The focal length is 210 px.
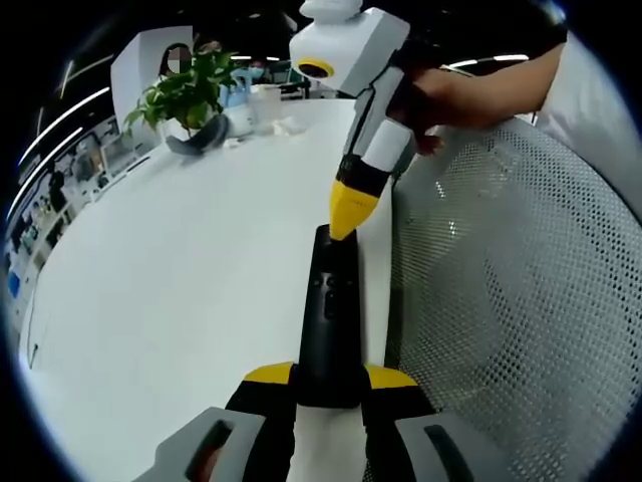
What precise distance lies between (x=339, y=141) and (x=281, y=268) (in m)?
0.353

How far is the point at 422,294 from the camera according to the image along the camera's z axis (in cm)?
16.1

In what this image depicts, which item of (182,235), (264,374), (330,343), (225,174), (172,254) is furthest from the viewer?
(225,174)

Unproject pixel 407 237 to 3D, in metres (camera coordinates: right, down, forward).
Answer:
(0.076, -0.021, 0.205)

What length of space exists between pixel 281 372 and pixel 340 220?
3.99 inches

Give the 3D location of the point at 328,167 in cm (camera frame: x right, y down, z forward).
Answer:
(-0.6, -14.2, 31.1)

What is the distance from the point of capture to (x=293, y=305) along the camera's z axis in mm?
154

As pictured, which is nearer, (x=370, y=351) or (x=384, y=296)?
(x=370, y=351)

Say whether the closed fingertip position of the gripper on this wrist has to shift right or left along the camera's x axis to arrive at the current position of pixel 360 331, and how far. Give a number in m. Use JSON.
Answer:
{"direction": "right", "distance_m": 0.022}

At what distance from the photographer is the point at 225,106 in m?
0.408

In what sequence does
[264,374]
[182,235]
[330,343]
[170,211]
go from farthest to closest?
[170,211] → [182,235] → [330,343] → [264,374]

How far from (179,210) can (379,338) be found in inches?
12.13

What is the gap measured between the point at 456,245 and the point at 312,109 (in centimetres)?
87.0

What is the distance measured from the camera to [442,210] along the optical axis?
172 millimetres

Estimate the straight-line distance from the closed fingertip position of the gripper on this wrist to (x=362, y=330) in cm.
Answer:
2.8

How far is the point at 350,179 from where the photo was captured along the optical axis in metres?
0.123

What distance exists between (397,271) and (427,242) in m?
0.040

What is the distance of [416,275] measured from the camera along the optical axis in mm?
176

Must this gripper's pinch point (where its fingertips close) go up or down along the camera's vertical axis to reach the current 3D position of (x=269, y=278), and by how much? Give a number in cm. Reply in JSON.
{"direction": "up", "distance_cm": 3.3}

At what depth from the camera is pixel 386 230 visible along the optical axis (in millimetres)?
209

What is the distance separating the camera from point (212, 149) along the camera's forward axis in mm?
431

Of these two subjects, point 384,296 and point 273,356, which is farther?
point 384,296

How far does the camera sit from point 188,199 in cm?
26.6

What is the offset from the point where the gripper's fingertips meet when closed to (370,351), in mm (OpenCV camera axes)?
(28, 12, 5)

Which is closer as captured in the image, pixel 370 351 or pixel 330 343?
pixel 330 343

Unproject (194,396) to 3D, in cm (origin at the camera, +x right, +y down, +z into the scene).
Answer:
(-9.6, 9.6, 10.1)

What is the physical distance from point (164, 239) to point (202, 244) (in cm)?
7.3
